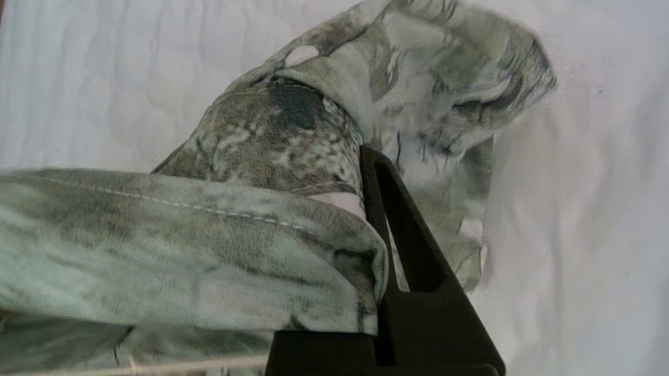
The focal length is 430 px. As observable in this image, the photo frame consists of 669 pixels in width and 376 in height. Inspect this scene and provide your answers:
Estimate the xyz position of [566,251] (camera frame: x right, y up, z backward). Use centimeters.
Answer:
(13.2, -3.6, -25.0)

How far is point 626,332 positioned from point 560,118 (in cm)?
12.0

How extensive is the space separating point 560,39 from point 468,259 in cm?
13.7

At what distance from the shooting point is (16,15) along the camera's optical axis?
645 millimetres

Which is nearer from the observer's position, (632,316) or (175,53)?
(632,316)

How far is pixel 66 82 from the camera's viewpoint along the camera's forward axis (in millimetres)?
579

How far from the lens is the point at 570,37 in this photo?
23.9 cm

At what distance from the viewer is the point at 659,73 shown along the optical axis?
0.218m

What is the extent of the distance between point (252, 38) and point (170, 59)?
4.82 inches

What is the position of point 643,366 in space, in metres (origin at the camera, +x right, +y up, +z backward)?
(0.162, -0.094, -0.234)

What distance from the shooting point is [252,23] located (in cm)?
38.2

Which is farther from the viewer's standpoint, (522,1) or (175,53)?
(175,53)

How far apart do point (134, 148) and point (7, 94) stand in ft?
1.173

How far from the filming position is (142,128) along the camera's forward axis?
0.492 m

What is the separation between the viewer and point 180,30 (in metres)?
0.439

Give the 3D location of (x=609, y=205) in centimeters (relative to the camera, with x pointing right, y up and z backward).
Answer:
(14.7, -0.9, -23.6)

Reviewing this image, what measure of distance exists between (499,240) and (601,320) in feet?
0.219

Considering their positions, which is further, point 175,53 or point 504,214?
point 175,53

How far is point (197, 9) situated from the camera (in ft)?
1.383

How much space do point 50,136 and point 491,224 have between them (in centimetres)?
62.5

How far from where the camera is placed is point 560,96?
0.800 feet
